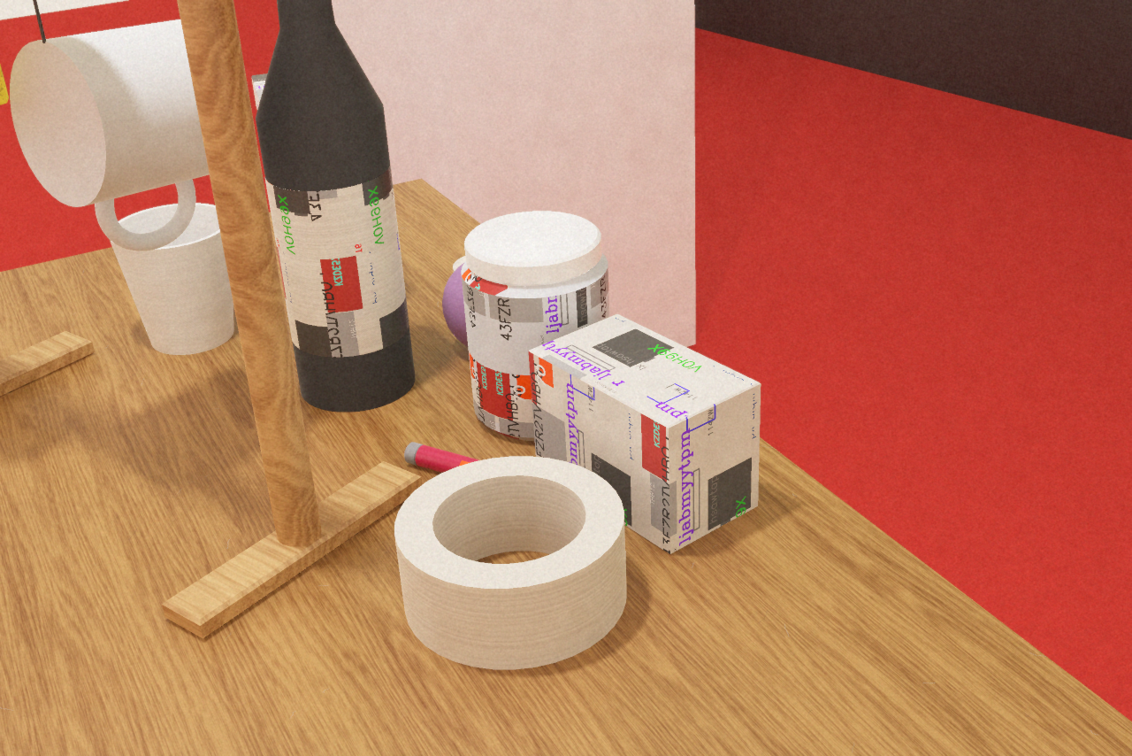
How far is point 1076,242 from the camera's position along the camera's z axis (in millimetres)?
2657

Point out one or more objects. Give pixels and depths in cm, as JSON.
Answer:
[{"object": "jar", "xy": [526, 304], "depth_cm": 76.9}, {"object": "mug", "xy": [111, 122], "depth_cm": 67.5}]

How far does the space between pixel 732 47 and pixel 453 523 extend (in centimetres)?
352.0

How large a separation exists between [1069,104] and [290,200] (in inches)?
112.75

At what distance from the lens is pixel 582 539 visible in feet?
2.123

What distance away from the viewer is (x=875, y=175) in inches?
119.17

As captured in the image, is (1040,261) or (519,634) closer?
(519,634)

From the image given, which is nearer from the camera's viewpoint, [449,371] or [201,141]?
[201,141]

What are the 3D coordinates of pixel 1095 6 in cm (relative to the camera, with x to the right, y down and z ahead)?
(122.1, -85.6, 311.0)

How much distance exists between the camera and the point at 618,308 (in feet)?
7.344

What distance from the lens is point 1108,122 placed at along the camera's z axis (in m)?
3.181

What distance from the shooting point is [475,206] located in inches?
80.01

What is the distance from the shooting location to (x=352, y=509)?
744mm

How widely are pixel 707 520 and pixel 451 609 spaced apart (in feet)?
0.532

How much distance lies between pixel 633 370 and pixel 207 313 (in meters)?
0.354

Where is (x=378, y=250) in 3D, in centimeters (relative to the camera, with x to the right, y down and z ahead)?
(-11.5, -7.8, 82.2)

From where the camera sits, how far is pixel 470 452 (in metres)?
0.812

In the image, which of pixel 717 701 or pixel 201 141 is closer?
pixel 717 701
